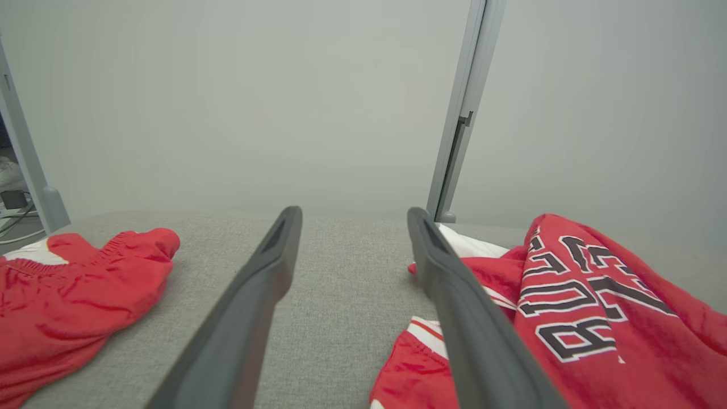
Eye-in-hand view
| the spot at pixel 527,316 range from camera | 205 millimeters |
| farthest of the spot at pixel 402,355 and the spot at pixel 186,221 | The spot at pixel 186,221 |
| the spot at pixel 662,369 depth (from camera) | 175 millimeters |
| the spot at pixel 237,37 camera depth | 554 millimeters |
| farther target (the spot at pixel 186,289, the spot at pixel 640,28) | The spot at pixel 640,28 |
